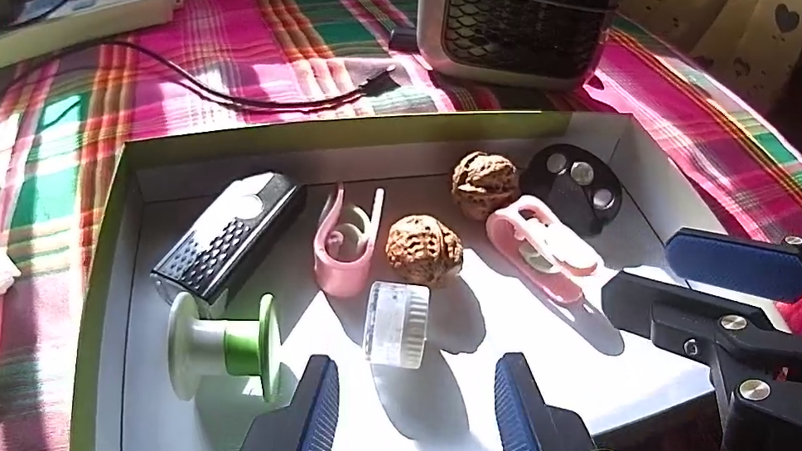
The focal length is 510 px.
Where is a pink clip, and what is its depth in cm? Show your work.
Location: (541, 246)
Edge pixels: (520, 273), (565, 224)
Apparent size = sqrt((565 - 520)**2 + (273 - 224)**2) = 67 px
True size ~ 2.7 cm
Depth = focal length * true size / apparent size = 510 * 2.7 / 67 = 20.6 cm
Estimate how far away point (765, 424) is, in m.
0.075
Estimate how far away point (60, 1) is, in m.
0.303
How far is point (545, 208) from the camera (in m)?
0.201
